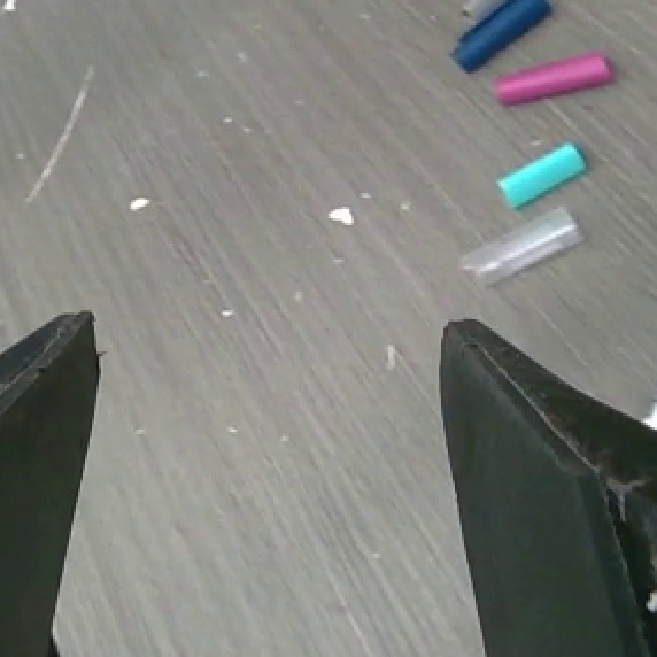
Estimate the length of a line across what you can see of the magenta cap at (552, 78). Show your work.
Actual size ~ 4.2 cm
Edge pixels: (494, 91), (609, 66)
Size in the image = sqrt((609 - 494)**2 + (91 - 66)**2) = 118 px
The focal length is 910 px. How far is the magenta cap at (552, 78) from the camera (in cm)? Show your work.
Distance from the camera = focal length * actual size / size in the image = 910 * 4.2 / 118 = 32.4 cm
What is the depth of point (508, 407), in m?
0.104
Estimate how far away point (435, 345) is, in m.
0.331
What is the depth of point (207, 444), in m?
0.358
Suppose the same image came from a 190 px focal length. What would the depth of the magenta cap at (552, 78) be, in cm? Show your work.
Distance from the camera = focal length * actual size / size in the image = 190 * 4.2 / 118 = 6.8 cm
